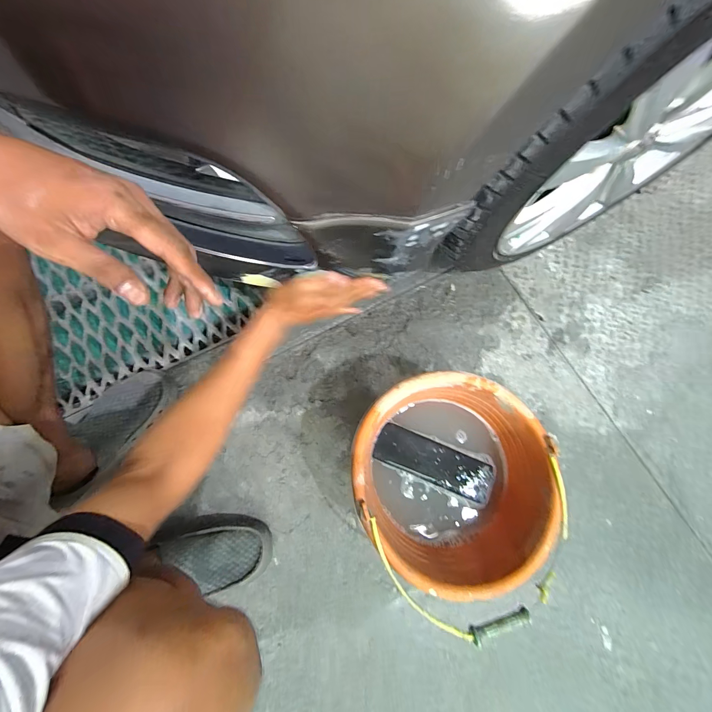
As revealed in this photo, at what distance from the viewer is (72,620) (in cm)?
19.1

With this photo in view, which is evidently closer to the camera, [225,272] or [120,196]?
[120,196]

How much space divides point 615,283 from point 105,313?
1.12 metres

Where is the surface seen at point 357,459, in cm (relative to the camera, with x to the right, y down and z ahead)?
(0.2, 13.6, 40.1)

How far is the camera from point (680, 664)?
0.51m

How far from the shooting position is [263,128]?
0.26 metres

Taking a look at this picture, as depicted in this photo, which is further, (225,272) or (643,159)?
(643,159)

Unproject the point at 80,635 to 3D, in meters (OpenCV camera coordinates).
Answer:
(-0.173, 0.175, 0.193)

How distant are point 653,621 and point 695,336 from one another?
563 millimetres

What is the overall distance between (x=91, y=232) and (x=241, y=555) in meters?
0.50

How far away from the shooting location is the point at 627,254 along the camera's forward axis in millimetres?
732

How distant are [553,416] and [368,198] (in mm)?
567

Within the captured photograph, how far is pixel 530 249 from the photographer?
653 mm

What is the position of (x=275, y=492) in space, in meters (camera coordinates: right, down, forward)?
(-0.147, 0.251, 0.564)

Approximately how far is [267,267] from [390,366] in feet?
1.03

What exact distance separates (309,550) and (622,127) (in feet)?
2.58

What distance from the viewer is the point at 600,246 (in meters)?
0.74

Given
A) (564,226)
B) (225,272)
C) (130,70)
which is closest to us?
(130,70)

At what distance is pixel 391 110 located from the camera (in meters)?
0.25

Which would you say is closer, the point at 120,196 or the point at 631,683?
the point at 120,196

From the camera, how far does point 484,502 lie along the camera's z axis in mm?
474

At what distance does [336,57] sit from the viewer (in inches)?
8.60

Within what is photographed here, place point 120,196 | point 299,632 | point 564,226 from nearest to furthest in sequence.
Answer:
point 120,196
point 299,632
point 564,226
